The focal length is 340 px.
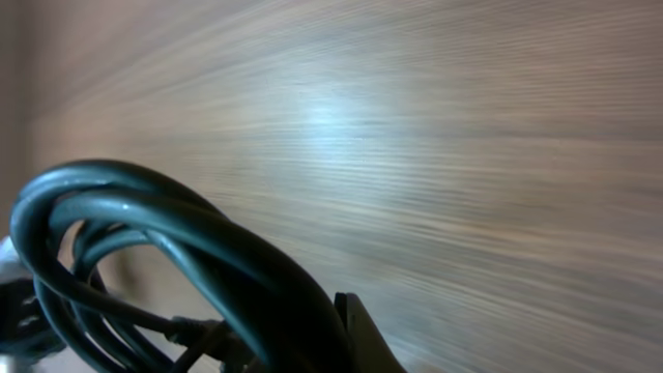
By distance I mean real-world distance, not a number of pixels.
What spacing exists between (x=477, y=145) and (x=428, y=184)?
0.095ft

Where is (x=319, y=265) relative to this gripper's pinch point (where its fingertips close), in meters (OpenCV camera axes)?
(-0.005, 0.015, 0.113)

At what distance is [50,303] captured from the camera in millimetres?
107

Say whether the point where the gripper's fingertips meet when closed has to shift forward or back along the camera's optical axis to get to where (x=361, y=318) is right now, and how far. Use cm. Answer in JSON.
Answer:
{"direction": "back", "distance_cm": 2.0}

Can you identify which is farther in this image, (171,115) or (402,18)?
(171,115)

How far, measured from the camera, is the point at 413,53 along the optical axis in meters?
0.166

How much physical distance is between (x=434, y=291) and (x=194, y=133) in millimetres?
218

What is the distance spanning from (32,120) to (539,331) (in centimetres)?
70.1

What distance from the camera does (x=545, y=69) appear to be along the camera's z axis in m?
0.135

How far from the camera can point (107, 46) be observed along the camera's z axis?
362mm

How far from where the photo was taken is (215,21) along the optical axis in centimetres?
25.2

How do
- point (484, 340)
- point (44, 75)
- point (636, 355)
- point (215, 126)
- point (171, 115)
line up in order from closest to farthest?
point (636, 355) < point (484, 340) < point (215, 126) < point (171, 115) < point (44, 75)

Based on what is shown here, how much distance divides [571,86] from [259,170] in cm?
17.9

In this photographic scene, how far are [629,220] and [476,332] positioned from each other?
0.077 meters

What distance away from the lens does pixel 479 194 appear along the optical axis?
152mm

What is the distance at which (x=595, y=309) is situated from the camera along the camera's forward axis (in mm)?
130

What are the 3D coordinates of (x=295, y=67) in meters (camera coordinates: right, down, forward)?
(-0.020, -0.074, 0.211)

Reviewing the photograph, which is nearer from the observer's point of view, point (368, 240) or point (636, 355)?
point (636, 355)

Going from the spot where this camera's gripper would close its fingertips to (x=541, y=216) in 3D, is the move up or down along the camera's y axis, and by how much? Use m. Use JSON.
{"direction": "up", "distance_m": 0.022}

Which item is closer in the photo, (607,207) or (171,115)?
(607,207)

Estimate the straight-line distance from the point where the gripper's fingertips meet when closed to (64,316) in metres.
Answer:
0.089

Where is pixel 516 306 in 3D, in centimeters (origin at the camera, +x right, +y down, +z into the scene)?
(8.2, 5.3, 14.6)

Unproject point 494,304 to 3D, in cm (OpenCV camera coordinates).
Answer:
(7.5, 5.4, 15.0)

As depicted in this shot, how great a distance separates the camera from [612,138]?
12.4cm

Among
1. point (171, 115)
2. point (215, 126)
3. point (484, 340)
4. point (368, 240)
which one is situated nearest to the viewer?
point (484, 340)

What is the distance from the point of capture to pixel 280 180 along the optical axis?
22.3cm

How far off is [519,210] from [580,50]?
0.067 metres
